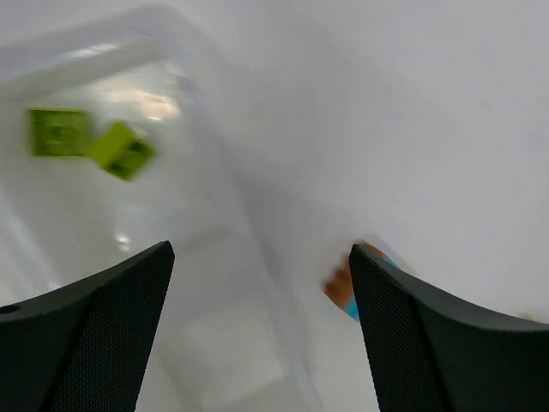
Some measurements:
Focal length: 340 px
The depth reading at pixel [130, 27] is 23 centimetres.
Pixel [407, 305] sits 9 centimetres from the camera.
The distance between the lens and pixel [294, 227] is 30 centimetres.
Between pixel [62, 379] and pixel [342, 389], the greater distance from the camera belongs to pixel [342, 389].
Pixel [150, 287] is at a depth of 12 centimetres.
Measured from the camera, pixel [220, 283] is 29 centimetres away.
